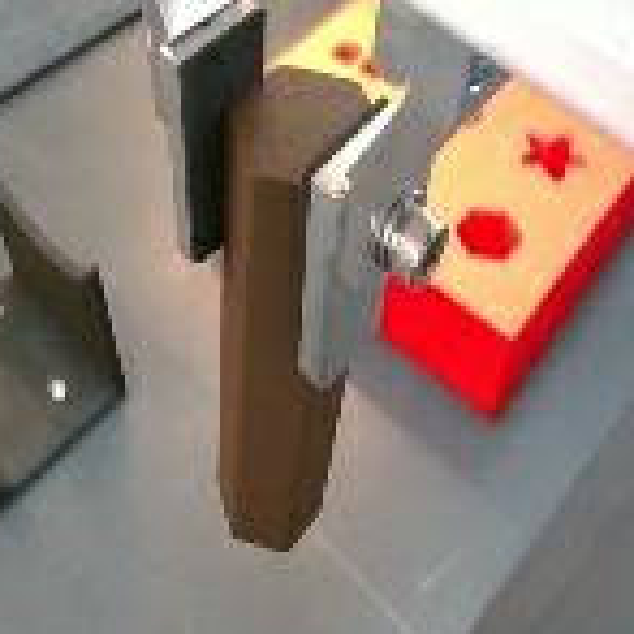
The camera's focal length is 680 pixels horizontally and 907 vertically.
Prompt: Which is the more distant of the red board at 506,295 and the point at 278,209?
Response: The red board

Prompt: Estimate the true distance between point 114,222 and the point at 278,209. I need it in inches.
Response: Approximately 14.7 in

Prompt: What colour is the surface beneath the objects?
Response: The surface is grey.

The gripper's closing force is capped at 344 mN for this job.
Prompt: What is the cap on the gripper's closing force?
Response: 344 mN

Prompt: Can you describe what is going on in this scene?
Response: Two metal gripper jaws are holding a long brown block with angled sides above a grey surface. Behind it is a red block with a yellow-orange top marked with red shapes. A dark bracket-like object sits at the left edge.

Prompt: I'm trying to tell which is farther from the camera, point 325,118 or point 114,222.
Response: Point 114,222

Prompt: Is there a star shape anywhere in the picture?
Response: Yes, there is a red star shape.

